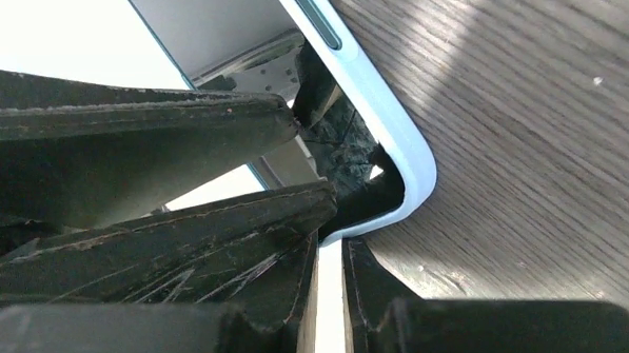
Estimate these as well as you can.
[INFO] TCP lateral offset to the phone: left by 0.027 metres
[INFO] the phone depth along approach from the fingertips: 0.032 metres
